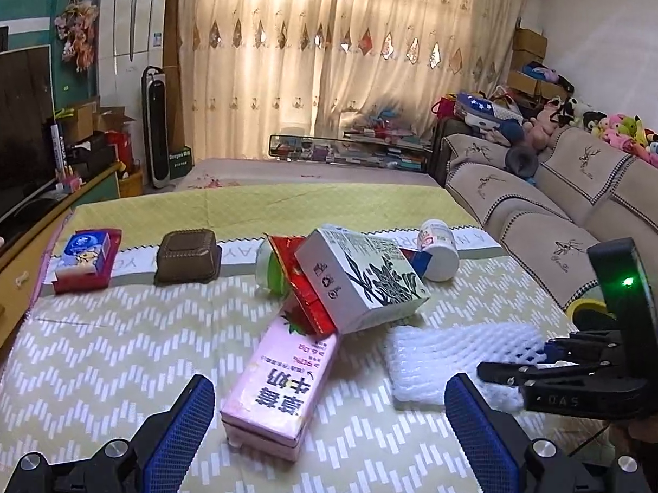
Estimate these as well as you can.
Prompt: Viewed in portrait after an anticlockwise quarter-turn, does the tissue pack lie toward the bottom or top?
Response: bottom

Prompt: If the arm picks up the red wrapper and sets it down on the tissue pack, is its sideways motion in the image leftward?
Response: yes

